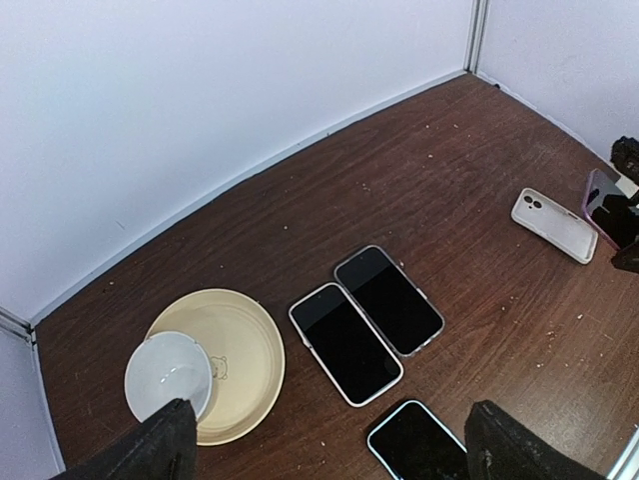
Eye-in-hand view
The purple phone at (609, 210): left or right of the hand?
right

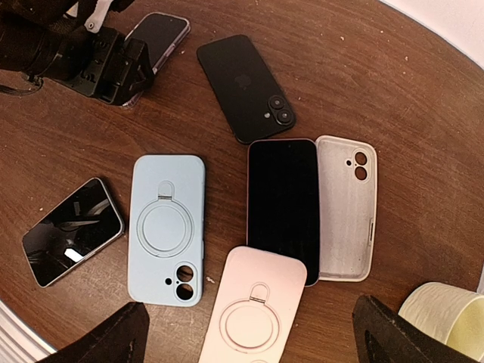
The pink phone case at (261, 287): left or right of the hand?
right

